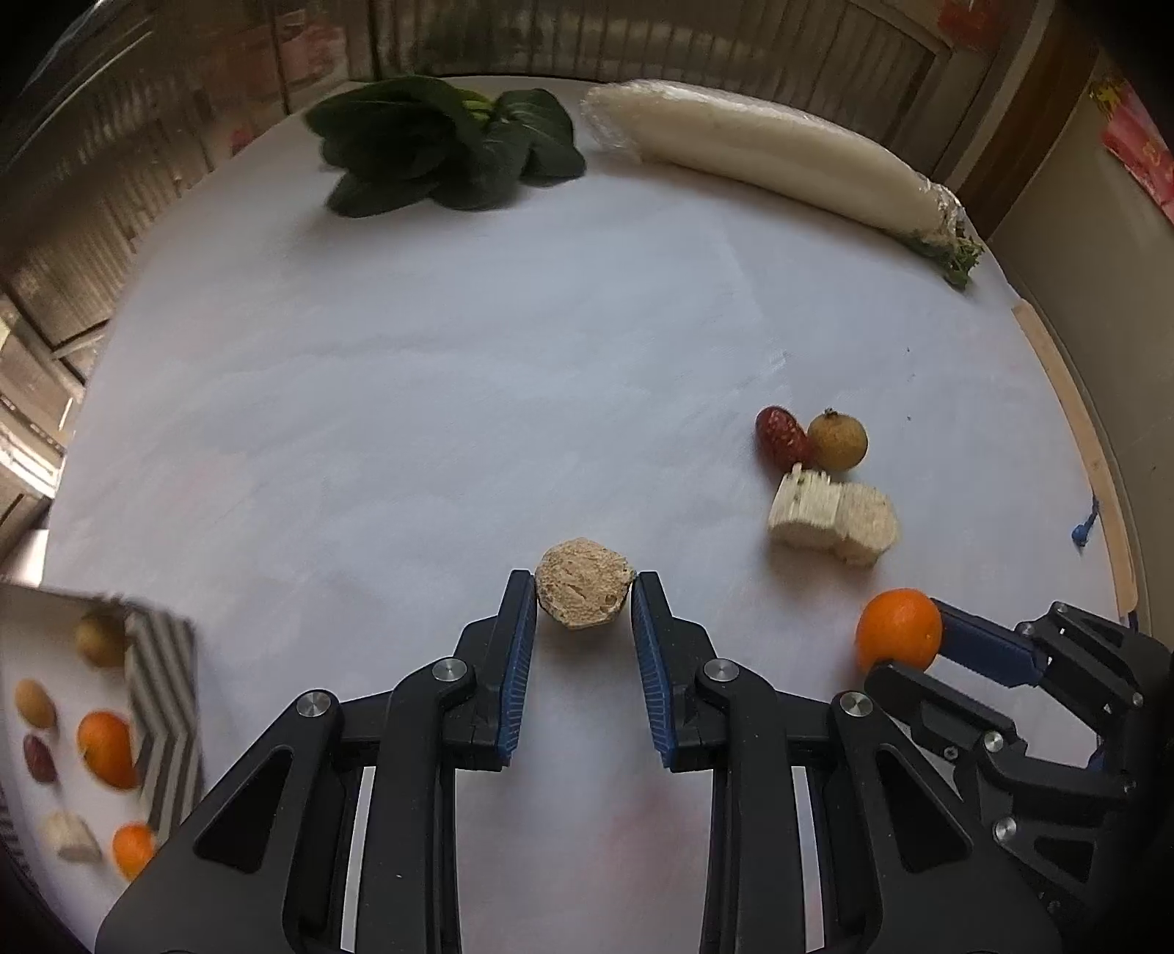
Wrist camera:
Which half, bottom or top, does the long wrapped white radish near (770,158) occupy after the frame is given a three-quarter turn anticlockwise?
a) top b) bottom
b
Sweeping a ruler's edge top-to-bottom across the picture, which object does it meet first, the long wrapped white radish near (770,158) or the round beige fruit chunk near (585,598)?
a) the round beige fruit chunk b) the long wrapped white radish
b
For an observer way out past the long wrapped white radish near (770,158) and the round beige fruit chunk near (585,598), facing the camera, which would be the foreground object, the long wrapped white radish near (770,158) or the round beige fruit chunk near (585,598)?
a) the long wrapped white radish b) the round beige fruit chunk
a
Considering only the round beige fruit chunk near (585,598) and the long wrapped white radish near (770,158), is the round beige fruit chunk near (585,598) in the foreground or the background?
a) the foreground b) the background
a
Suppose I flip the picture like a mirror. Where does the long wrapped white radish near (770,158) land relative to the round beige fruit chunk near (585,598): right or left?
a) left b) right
a
